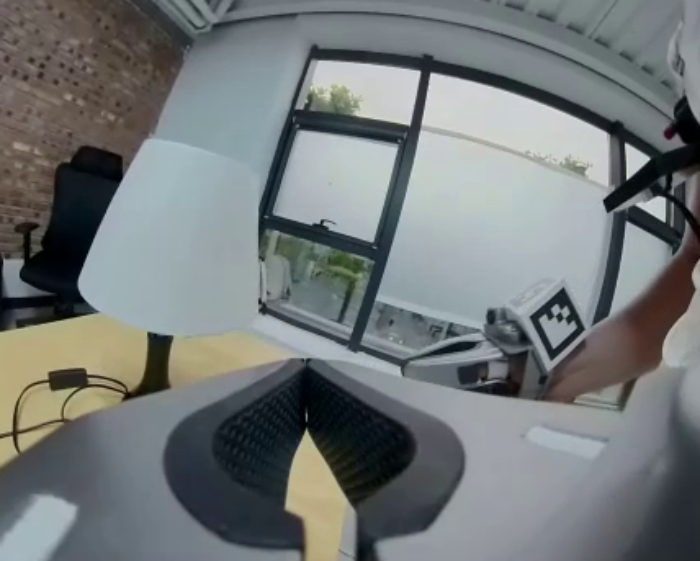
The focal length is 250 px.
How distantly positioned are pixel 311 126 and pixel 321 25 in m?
0.813

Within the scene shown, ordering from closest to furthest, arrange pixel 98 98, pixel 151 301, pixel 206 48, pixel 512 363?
pixel 151 301 < pixel 512 363 < pixel 98 98 < pixel 206 48

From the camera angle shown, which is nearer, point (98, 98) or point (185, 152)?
point (185, 152)

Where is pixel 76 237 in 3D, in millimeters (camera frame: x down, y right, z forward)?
(-183, -1596, 904)

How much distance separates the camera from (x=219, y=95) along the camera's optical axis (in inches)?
53.10

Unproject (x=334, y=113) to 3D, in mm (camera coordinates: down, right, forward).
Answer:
(-1183, -72, 1519)

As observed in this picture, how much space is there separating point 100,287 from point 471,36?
2127 millimetres

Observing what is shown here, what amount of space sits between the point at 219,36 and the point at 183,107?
2.478 ft

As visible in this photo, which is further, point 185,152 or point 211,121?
point 211,121

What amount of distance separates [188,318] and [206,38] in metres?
2.647

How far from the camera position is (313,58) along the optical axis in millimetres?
1477

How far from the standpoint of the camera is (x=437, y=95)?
4.794ft

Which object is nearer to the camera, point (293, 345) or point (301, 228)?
point (293, 345)

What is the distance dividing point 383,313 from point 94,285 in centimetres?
161.2

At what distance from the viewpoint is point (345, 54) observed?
1.486m

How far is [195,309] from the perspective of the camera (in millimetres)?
189

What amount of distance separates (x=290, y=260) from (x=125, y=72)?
1952mm

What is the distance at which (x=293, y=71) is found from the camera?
1382mm

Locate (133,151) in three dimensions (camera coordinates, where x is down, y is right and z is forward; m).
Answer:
(-0.985, -1.692, 1.308)

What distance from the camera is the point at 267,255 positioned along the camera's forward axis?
1.797 m

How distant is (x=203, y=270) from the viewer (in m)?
0.194

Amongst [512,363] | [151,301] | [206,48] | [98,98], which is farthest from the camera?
[206,48]

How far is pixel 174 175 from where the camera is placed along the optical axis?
17.0 cm
